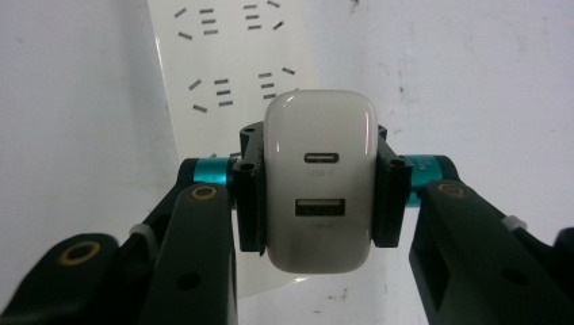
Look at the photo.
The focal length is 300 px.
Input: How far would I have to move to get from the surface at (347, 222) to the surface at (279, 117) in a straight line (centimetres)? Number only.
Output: 4
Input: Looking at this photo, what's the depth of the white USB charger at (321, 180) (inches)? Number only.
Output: 4
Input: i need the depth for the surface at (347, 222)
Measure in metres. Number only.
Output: 0.09
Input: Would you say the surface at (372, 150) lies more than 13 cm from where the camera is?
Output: no
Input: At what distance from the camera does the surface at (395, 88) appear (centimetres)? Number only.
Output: 22
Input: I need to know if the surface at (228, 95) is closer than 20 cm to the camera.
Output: yes
